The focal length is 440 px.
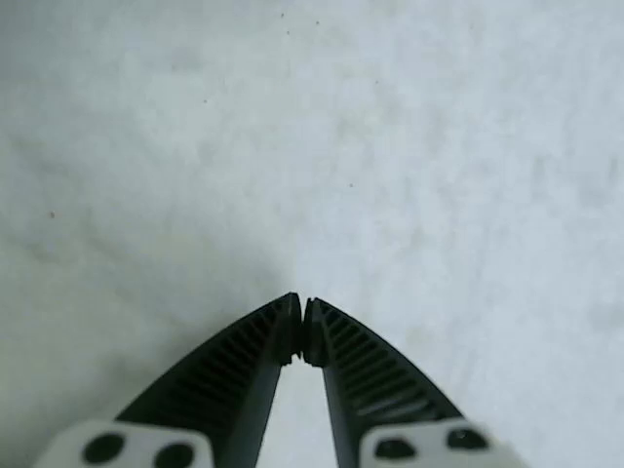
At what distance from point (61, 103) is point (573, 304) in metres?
0.198

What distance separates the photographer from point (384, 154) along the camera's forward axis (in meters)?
0.163

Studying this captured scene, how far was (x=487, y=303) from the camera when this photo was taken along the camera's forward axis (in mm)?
169

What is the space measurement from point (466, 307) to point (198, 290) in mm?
98

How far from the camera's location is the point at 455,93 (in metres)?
0.173

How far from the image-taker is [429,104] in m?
0.170

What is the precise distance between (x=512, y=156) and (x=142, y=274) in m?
0.144

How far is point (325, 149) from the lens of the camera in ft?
0.513

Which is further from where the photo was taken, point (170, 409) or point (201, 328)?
point (201, 328)

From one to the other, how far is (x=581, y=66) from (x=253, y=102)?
0.473ft

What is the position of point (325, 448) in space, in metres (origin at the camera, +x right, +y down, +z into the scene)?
(0.001, 0.074, 0.152)

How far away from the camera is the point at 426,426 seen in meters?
0.079

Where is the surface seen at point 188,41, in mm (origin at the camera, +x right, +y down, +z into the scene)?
(-44, -63, 145)

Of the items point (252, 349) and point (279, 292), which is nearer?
point (252, 349)

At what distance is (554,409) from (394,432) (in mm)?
133

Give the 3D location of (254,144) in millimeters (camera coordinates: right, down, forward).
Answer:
(-23, -30, 149)

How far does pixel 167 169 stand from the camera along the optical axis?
0.140m

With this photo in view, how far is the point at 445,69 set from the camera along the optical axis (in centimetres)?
17.3

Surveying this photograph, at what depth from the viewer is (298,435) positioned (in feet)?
0.495

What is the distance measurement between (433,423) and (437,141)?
0.115 meters
